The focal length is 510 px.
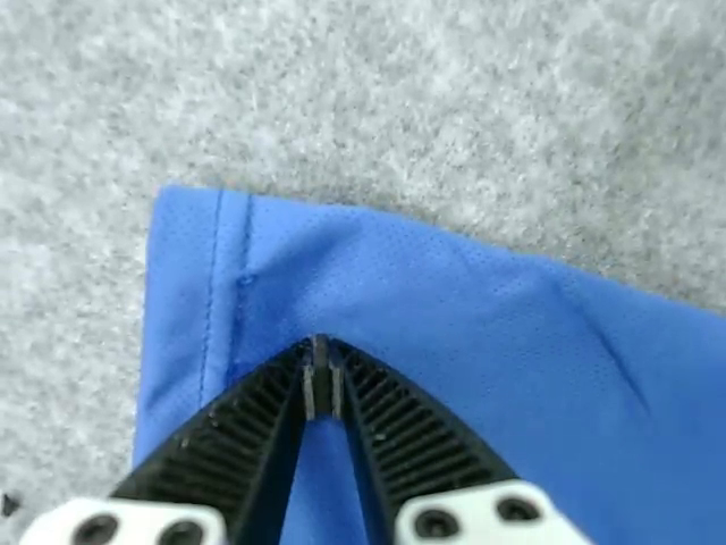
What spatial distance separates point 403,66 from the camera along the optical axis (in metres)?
0.108

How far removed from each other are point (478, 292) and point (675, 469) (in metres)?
0.064

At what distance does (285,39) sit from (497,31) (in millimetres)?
44

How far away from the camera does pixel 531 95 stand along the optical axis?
0.110 m

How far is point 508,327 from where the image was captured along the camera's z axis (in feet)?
0.382

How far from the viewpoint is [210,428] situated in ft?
0.293

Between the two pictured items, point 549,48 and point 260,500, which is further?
point 549,48

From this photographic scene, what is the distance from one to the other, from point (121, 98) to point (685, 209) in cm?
12.4

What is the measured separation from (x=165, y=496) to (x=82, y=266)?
59 millimetres

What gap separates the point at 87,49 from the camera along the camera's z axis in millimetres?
106

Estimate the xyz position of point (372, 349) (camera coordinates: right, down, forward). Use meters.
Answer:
(0.005, 0.019, 0.117)

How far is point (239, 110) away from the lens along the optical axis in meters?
0.109

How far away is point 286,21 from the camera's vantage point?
0.106 metres

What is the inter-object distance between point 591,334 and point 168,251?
95 mm

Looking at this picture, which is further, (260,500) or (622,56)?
(622,56)

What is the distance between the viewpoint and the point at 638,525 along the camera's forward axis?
12.4 cm

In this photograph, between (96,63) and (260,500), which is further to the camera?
(96,63)

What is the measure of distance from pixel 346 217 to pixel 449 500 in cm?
5.9

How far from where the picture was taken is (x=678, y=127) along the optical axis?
0.111m

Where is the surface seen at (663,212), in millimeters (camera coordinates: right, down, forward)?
(69, -12, 114)

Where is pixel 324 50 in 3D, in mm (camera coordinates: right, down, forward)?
(-5, -44, 107)
